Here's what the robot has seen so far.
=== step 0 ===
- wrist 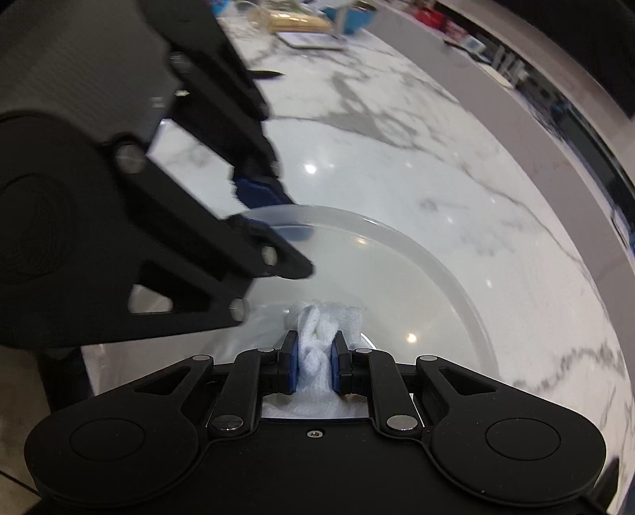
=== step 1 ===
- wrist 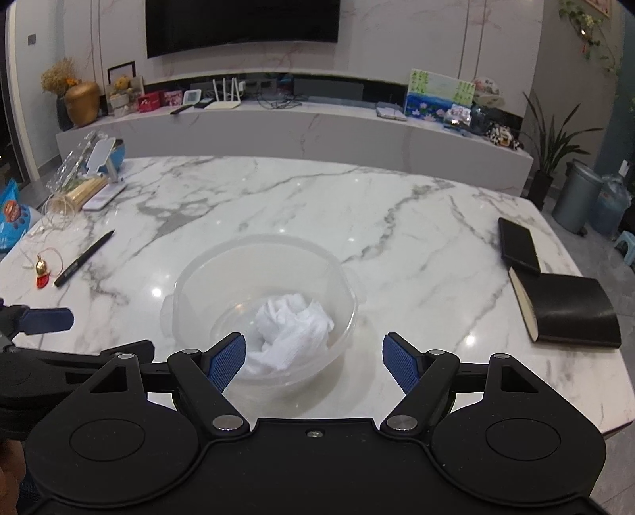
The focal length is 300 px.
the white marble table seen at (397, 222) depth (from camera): 46 centimeters.
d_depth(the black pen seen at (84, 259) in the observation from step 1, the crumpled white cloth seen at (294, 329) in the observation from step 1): 12 centimeters.
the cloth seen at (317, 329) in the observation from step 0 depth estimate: 13 centimeters.
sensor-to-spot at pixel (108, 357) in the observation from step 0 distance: 14 centimeters.
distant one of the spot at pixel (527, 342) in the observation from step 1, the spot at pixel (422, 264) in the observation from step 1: The spot at pixel (422, 264) in the observation from step 1.
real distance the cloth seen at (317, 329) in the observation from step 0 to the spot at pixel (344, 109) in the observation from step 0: 26 centimeters.
